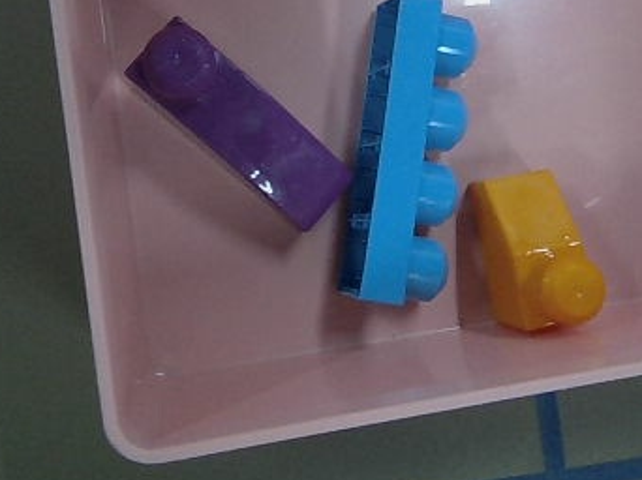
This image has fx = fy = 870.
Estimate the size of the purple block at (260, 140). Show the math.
True span ≈ 9.7 cm
Opposite edges: (148, 42), (330, 201)
Span in pixels = √((330 - 148)² + (201 - 42)²) = 242 px
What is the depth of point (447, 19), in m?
0.369
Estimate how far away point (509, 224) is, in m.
0.359
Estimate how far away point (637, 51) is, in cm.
40.9
